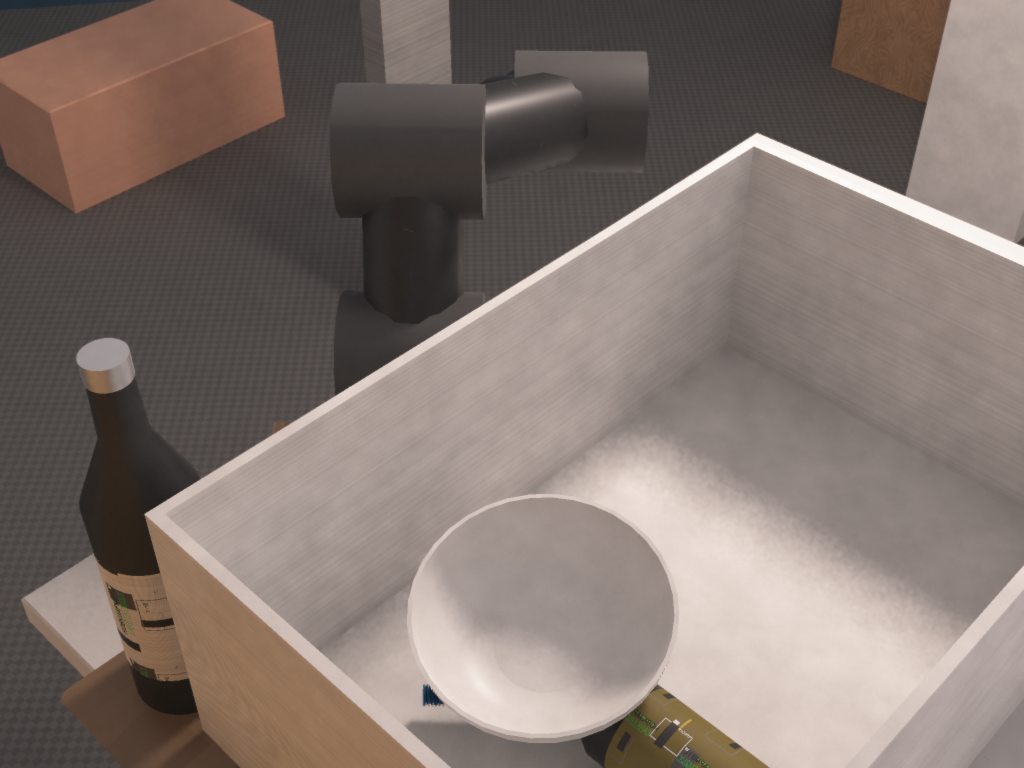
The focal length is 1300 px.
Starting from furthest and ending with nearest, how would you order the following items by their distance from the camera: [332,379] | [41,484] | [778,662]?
[332,379] > [41,484] > [778,662]

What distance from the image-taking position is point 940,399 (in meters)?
1.071

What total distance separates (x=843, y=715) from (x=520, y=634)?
9.37 inches

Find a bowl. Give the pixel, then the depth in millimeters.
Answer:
(543, 618), 897 millimeters

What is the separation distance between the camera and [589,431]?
1.105m

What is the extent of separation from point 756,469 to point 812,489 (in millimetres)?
49

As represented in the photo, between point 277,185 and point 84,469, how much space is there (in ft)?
3.024

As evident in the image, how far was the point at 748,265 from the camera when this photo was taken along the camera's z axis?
115.3 cm

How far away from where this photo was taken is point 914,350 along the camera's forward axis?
106.6 cm

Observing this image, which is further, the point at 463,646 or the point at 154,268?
the point at 154,268

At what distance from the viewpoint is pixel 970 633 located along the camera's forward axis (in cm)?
70.1

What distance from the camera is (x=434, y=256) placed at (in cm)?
102.5

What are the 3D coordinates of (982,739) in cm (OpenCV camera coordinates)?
(31.8, 24.0, 87.8)

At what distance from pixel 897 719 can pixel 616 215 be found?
87.33 inches

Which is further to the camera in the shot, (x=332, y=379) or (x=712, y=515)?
(x=332, y=379)

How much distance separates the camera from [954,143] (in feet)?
8.823

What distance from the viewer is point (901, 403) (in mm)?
1103

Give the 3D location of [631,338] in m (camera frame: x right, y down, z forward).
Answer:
(0.100, -0.038, 1.083)
